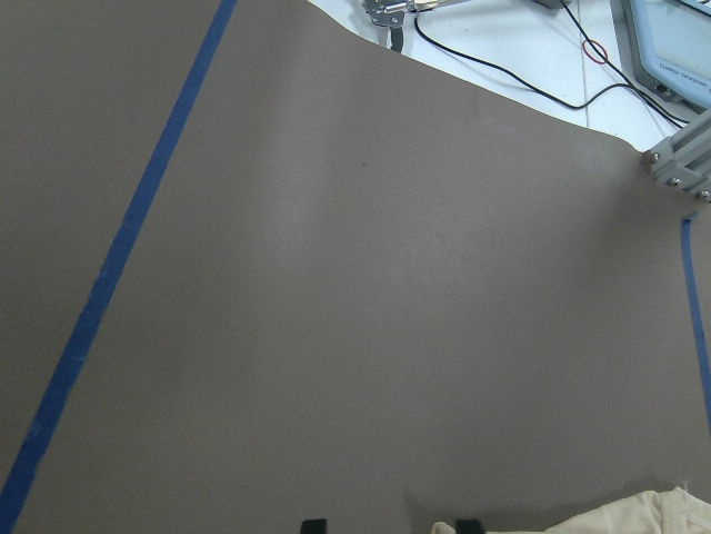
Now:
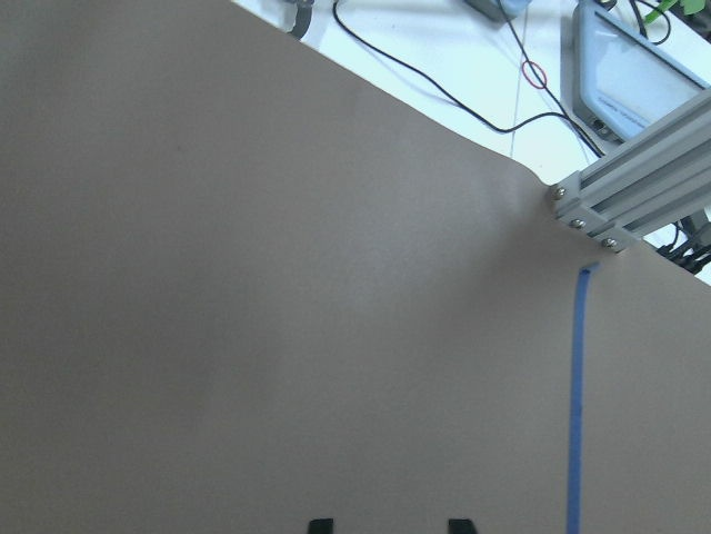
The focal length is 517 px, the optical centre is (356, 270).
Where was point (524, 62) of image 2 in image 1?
[584, 42]
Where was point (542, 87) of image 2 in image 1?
[604, 61]
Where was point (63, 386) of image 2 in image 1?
[340, 345]
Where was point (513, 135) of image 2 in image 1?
[587, 109]
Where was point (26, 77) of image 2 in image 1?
[256, 128]
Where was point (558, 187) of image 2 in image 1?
[651, 153]
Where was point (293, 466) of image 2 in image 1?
[500, 391]
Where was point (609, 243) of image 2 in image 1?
[703, 194]
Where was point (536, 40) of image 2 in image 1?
[590, 19]
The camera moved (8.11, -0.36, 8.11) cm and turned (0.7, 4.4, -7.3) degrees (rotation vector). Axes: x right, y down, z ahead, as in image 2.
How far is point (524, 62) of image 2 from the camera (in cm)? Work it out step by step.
Match in image 1: (584, 42)
Lens distortion: small
Without the rotation = (584, 42) rotated by (-0.7, -4.4, 7.3) degrees = (563, 84)
Shift in x = 563 - 524 = 39 px
Pixels from centre = 563 - 356 = 207 px
Depth = (focal length * move right - pixels from centre * move ahead) / shift = (517 * 8.11 - 207 * 8.11) / 39 = (4192.87 - 1678.77) / 39 = 2514.1 / 39 = 64.5 cm
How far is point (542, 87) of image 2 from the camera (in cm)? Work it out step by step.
Match in image 1: (604, 61)
Lens distortion: small
Without the rotation = (604, 61) rotated by (-0.7, -4.4, 7.3) degrees = (579, 105)
Shift in x = 579 - 542 = 37 px
Pixels from centre = 579 - 356 = 223 px
Depth = (focal length * move right - pixels from centre * move ahead) / shift = (517 * 8.11 - 223 * 8.11) / 37 = (4192.87 - 1808.53) / 37 = 2384.34 / 37 = 64.4 cm
